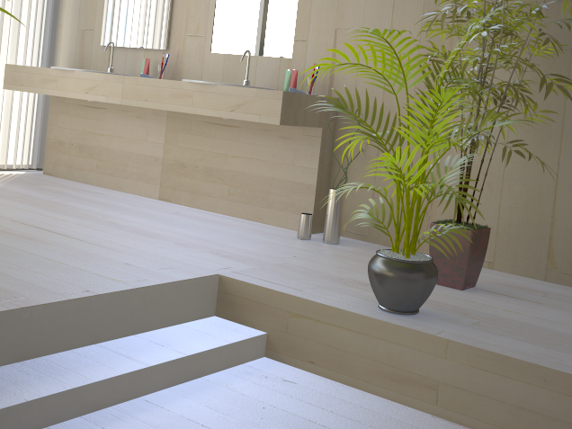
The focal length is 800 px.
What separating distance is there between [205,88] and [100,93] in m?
0.87

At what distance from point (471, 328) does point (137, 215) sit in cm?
226

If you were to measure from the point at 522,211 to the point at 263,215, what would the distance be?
1.50 metres

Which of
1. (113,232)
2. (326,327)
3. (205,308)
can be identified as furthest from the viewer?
(113,232)

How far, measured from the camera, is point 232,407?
8.61ft

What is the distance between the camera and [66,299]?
8.82ft

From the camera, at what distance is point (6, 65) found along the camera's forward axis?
544 centimetres

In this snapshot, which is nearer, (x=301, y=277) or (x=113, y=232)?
(x=301, y=277)

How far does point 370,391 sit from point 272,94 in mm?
1777

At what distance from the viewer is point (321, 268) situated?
360cm

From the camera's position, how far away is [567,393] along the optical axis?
2464 millimetres

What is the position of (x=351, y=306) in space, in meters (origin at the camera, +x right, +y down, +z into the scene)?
(0.24, 0.33, 2.99)

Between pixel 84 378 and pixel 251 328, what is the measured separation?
0.84 metres

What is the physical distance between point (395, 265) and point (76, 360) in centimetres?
112

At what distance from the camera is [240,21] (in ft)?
16.0

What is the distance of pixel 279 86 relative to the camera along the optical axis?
15.5 feet

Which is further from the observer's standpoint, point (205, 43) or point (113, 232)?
point (205, 43)

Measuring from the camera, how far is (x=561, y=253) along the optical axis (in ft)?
12.4

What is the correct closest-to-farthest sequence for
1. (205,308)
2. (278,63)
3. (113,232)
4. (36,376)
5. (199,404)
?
(36,376)
(199,404)
(205,308)
(113,232)
(278,63)

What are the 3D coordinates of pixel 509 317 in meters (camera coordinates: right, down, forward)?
(0.85, 0.39, 3.07)

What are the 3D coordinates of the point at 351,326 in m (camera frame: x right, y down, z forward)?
(0.23, 0.40, 2.91)

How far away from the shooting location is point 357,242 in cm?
438

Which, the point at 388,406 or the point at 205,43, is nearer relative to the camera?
the point at 388,406
